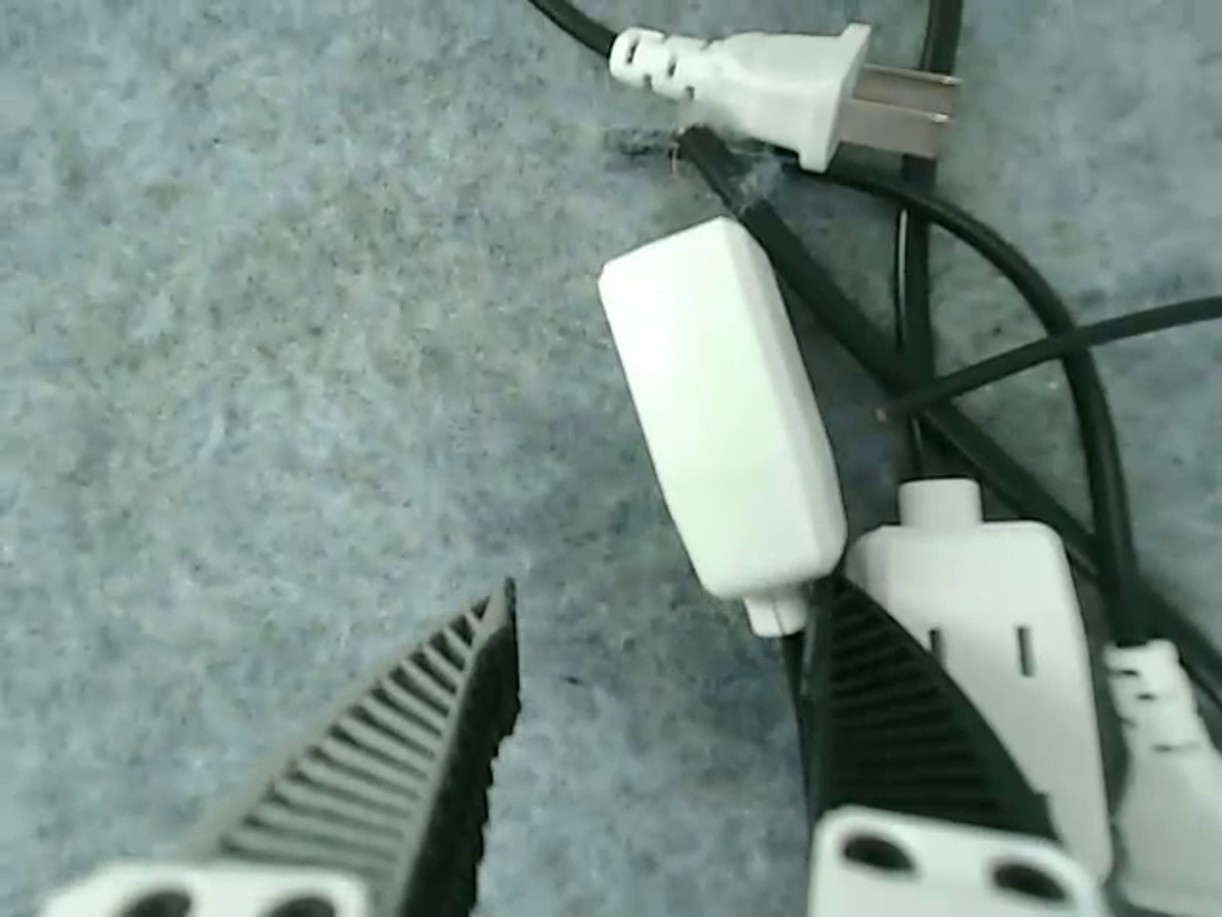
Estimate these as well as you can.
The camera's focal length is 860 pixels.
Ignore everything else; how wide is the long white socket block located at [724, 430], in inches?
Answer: 0.9 inches
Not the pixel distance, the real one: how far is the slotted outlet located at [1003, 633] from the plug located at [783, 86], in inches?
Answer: 3.3 inches
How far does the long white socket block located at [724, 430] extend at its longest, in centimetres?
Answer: 5.8 centimetres
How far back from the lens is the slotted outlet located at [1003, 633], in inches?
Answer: 4.7 inches
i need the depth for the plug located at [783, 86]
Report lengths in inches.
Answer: 5.0 inches
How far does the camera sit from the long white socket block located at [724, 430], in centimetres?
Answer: 11.3 centimetres
